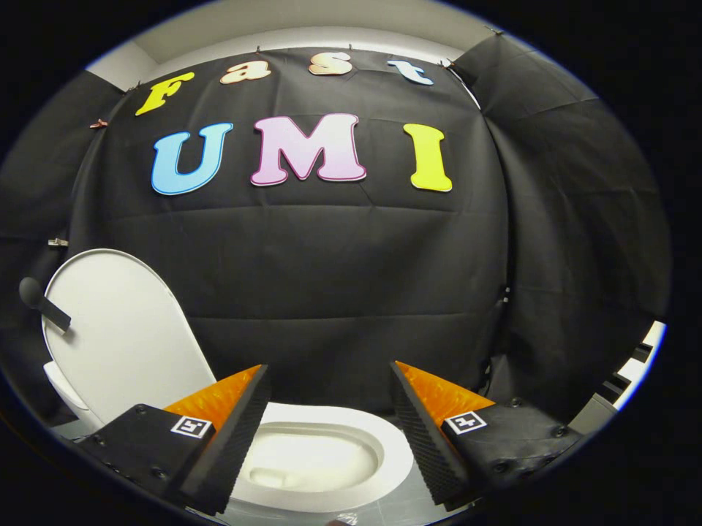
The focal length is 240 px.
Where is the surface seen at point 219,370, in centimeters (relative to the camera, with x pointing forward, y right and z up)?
(63.3, -43.3, -40.8)

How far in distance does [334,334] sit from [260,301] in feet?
0.830

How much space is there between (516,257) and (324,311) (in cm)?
75.5

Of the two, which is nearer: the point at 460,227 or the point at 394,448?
the point at 394,448

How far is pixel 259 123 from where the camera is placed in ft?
2.154

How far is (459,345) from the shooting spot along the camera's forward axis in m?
0.794

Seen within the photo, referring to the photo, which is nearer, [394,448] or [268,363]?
[394,448]

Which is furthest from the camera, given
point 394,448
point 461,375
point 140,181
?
point 461,375

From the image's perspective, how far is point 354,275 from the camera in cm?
71.5

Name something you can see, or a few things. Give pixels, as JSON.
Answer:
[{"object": "dark handle", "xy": [44, 303]}, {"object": "pale floor", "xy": [397, 505]}, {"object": "white toilet", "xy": [324, 460]}]

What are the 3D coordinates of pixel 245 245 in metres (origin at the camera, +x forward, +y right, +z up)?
(0.658, -0.310, 0.061)

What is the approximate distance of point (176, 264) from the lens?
0.612m

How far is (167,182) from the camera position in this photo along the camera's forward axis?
23.51 inches

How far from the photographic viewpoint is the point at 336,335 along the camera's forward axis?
2.321 feet

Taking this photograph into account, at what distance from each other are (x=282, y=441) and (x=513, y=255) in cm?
101.1

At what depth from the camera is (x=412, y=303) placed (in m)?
0.749

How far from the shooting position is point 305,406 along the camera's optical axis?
429 mm

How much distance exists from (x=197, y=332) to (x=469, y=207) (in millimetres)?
1055
